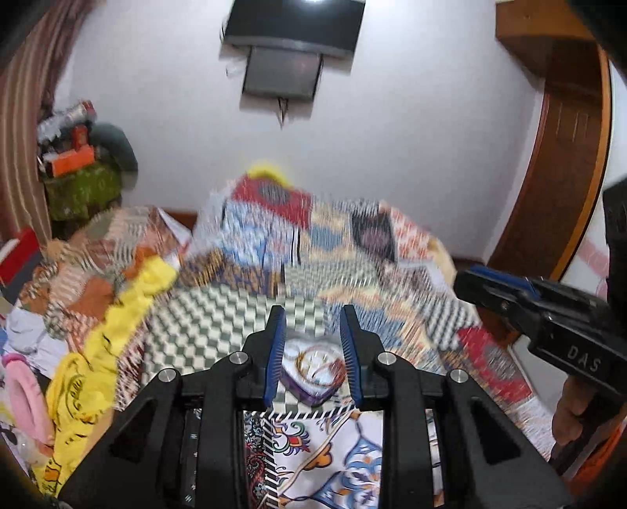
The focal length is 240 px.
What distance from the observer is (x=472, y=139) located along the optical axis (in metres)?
1.337

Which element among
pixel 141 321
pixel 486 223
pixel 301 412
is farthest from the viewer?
pixel 486 223

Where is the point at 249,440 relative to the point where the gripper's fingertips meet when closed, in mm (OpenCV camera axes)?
(-65, 153, 48)

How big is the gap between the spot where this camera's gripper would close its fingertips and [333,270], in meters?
0.398

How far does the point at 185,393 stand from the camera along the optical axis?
0.197ft

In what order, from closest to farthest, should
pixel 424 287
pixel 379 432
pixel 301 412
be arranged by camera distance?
1. pixel 379 432
2. pixel 301 412
3. pixel 424 287

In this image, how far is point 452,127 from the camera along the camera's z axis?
1.290m

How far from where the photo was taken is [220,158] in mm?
1290

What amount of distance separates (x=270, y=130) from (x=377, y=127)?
25.02 inches

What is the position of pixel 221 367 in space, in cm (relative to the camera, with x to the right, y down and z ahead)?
(-3.2, 4.0, 7.2)

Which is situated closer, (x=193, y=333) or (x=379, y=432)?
(x=379, y=432)

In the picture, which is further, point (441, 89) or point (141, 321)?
point (441, 89)

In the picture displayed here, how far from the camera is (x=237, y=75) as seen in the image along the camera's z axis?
40.49 inches

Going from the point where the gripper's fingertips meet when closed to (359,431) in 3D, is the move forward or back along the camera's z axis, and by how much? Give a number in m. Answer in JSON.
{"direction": "forward", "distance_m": 0.066}

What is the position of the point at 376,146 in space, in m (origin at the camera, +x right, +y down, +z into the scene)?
(0.384, -0.653, 1.354)

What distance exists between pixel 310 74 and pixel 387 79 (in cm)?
47.4

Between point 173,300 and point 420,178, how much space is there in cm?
161.9

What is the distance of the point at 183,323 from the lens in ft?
0.917

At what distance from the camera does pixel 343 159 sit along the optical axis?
1.389 metres

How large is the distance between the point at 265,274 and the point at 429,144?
1.458m

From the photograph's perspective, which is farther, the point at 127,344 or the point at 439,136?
the point at 439,136

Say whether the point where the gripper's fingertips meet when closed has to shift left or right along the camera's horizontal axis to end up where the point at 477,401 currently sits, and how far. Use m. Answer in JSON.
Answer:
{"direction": "right", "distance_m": 0.050}

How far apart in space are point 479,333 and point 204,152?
152.6 cm

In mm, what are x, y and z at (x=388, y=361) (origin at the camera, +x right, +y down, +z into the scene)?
(26, 38, 76)

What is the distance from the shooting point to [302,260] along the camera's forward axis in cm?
57.4

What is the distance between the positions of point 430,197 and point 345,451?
68.41 inches

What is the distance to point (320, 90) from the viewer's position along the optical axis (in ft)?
3.732
